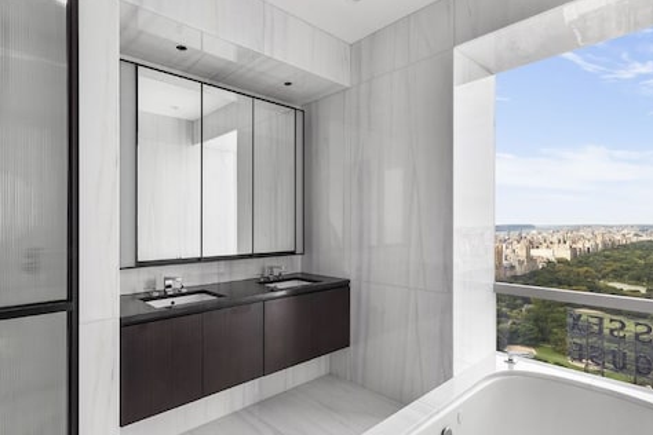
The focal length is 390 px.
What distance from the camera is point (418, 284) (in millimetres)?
2689

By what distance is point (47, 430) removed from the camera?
1513 mm

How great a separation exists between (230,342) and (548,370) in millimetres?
1778

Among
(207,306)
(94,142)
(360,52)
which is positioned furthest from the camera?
(360,52)

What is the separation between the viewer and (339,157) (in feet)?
10.5

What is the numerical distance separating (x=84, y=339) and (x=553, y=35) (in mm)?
2929

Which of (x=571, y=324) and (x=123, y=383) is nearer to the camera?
(x=123, y=383)

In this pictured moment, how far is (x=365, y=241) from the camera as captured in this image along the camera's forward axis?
3008 millimetres

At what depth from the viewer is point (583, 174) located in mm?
2478

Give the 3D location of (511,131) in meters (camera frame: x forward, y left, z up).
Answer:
(2.74, -1.21, 0.56)

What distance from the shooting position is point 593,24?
224 cm

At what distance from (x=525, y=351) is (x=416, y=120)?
1.60 meters

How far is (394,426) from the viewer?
1.45 metres

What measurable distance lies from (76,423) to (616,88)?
327 centimetres

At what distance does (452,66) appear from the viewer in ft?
8.37

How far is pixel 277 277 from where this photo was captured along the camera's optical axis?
3031 millimetres

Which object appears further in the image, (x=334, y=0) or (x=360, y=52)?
(x=360, y=52)

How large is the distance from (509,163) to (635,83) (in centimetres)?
72

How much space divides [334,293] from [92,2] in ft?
7.62

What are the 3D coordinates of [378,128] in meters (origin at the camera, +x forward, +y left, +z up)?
(2.95, -0.36, 0.65)

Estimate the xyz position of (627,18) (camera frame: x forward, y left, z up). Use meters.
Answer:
(2.17, -1.50, 1.00)

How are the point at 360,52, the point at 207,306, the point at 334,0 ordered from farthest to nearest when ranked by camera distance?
the point at 360,52 → the point at 334,0 → the point at 207,306

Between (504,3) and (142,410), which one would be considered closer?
(142,410)
